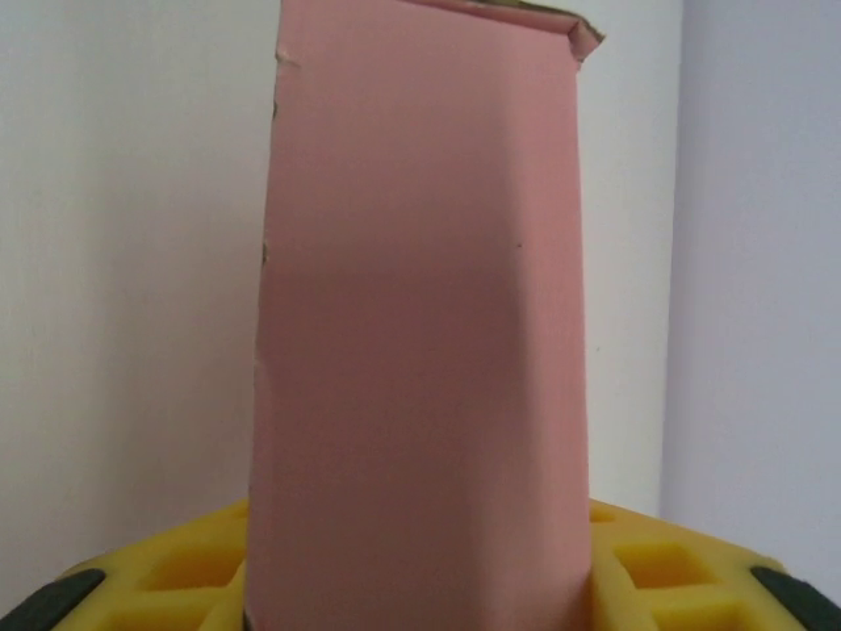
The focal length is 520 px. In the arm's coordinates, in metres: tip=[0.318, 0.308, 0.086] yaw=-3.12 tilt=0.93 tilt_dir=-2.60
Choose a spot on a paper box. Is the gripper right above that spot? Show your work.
Paper box: pixel (421, 330)
Going straight down, the gripper lands at: (220, 436)
Error right in the image ≈ -0.024 m, ignoring height (the point only appears right of the landing spot because of the viewpoint)
Error up in the image ≈ 0.036 m
Image right, in the arm's axes = (cos(yaw), sin(yaw)) = (cos(-3.12), sin(-3.12)) = (-1.000, -0.022)
Image up, in the arm's axes = (-sin(yaw), cos(yaw)) = (0.022, -1.000)
Move = error right × image right + error up × image up = -0.024 × (-1.000, -0.022) + 0.036 × (0.022, -1.000) = (0.025, -0.035) m
New position = tip + move = (0.318, 0.308) + (0.025, -0.035) = (0.343, 0.273) m
Distance to move = √(0.025² + (-0.035)²) = 0.043 m
Lined up (within 0.02 m)? 0.043 ≥ 0.02, so no
